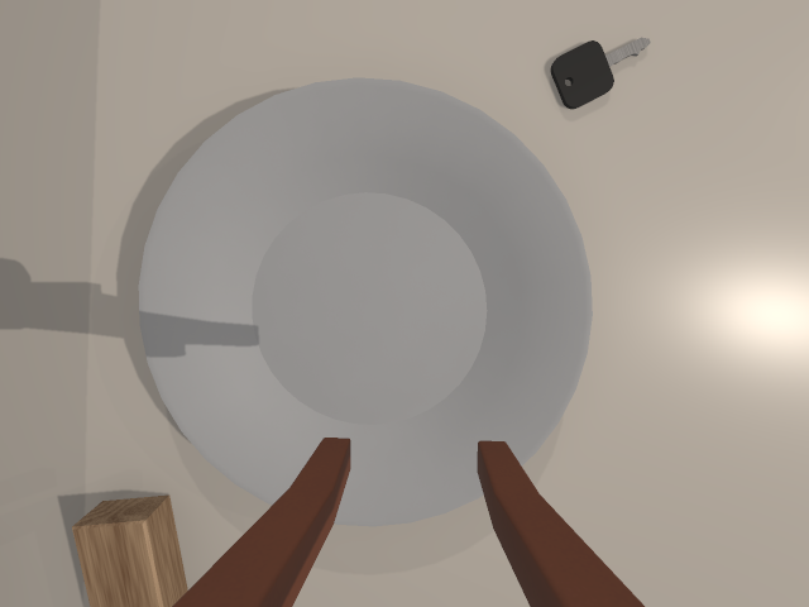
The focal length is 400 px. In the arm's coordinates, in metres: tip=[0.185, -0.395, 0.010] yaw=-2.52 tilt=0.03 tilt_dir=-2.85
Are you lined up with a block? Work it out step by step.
Block: at (130, 553)
Spot straight below the gripper: (409, 363)
Offset right in the image ≈ -0.133 m
Offset up in the image ≈ -0.091 m
Image right, in the arm's axes = (cos(yaw), sin(yaw)) = (cos(-2.52), sin(-2.52)) = (-0.813, -0.582)
Image up, in the arm's axes = (-sin(yaw), cos(yaw)) = (0.582, -0.813)
Move = offset right × image right + offset up × image up = -0.133 × (-0.813, -0.582) + (-0.091) × (0.582, -0.813) = (0.055, 0.151) m
Target = tip + move = (0.185, -0.395) + (0.055, 0.151) = (0.240, -0.244) m
Length of the move = √(0.055² + 0.151²) = 0.161 m
Lined up (within 0.02 m)? 0.161 ≥ 0.02, so no
